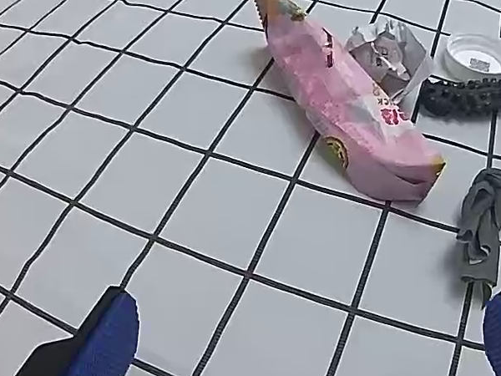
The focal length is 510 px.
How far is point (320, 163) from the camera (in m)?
0.218
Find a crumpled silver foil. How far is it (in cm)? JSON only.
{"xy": [387, 53], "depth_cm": 23.0}
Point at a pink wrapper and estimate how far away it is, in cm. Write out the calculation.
Location: (350, 101)
Opposite edges: (308, 121), (364, 70)
Size in pixels = sqrt((364 - 308)**2 + (121 - 70)**2) = 76 px
Physical size ~ 3.3 cm
Distance = focal length * physical size / size in pixels = 510 * 3.3 / 76 = 22.1 cm
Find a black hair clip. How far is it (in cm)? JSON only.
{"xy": [469, 97], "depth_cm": 24.0}
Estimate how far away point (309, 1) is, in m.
0.310
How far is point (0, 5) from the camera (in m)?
0.296
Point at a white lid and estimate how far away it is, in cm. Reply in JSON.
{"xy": [478, 58], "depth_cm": 28.0}
